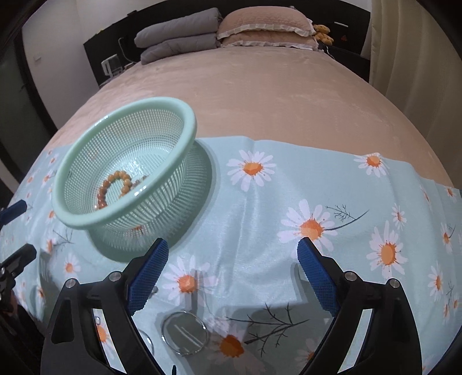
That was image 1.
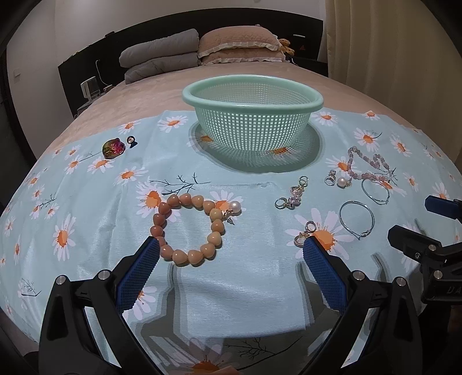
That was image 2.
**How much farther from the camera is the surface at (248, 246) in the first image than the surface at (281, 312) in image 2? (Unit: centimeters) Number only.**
6.1

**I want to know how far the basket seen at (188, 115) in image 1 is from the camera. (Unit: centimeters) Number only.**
17.8

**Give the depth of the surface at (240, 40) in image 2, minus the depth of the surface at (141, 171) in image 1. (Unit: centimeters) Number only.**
77.6

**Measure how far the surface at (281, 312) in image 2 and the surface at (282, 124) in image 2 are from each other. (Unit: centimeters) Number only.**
18.3

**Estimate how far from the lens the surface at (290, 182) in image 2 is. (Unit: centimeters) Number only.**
19.7

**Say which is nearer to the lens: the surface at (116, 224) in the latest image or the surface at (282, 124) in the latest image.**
surface at (116, 224) in the latest image

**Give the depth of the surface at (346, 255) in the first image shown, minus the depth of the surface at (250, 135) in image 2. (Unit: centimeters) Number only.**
-6.0

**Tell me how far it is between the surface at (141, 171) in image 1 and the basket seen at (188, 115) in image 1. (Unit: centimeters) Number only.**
11.7

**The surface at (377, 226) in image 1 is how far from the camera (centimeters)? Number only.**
14.7

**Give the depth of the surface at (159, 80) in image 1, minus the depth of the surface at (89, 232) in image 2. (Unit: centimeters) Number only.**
37.0

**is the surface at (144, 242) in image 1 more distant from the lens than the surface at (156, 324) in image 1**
yes

